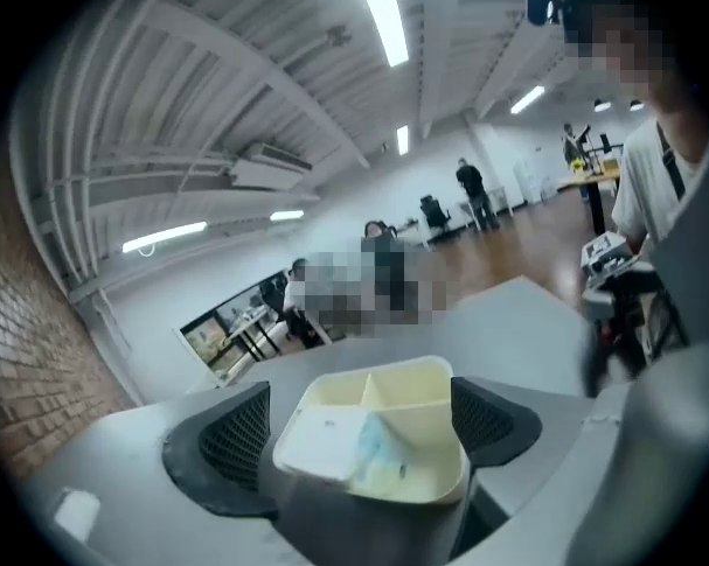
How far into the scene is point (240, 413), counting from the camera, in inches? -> The camera sees point (240, 413) at a depth of 1.8 inches.
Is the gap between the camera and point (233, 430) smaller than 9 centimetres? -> yes
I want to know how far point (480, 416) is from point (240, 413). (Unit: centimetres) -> The distance of point (480, 416) from point (240, 413) is about 8.7 centimetres.
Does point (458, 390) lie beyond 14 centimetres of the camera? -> no
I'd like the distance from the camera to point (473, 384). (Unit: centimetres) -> Seen from the camera, point (473, 384) lies at a depth of 5.9 centimetres.
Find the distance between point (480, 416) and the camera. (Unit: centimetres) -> Seen from the camera, point (480, 416) lies at a depth of 4.7 centimetres.
